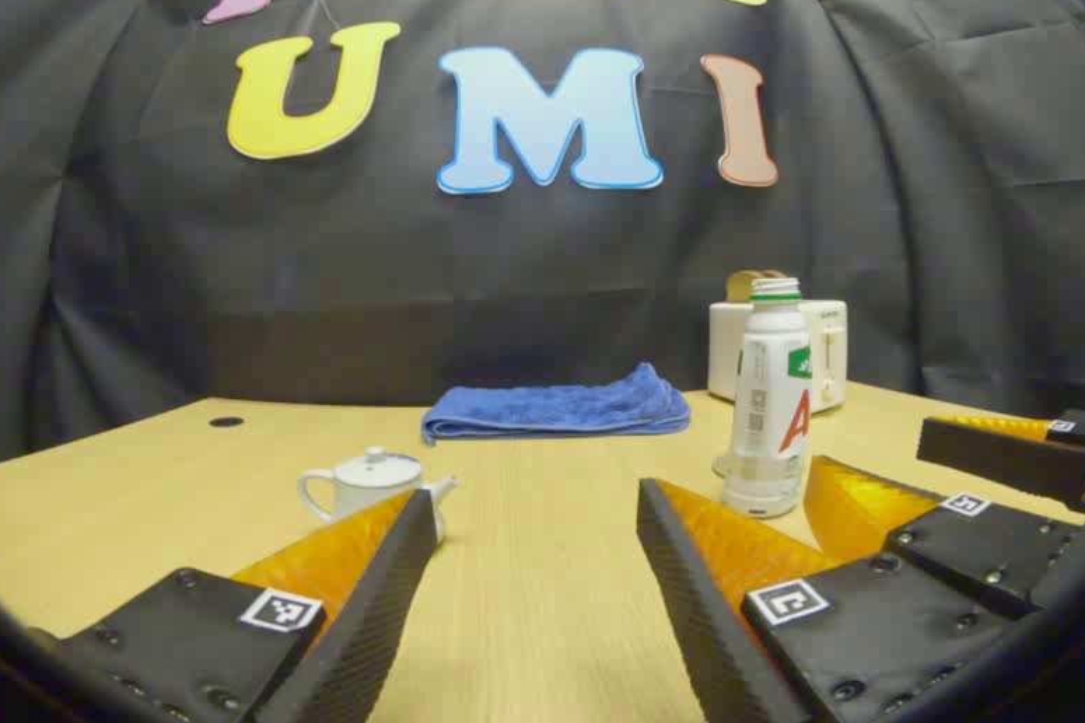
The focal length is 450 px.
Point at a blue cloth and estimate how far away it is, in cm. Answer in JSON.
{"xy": [636, 405], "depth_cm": 58.4}
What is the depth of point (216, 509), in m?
0.30
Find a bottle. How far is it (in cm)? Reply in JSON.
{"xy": [766, 461], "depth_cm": 27.6}
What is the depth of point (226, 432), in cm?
54.4
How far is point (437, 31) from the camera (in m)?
0.73
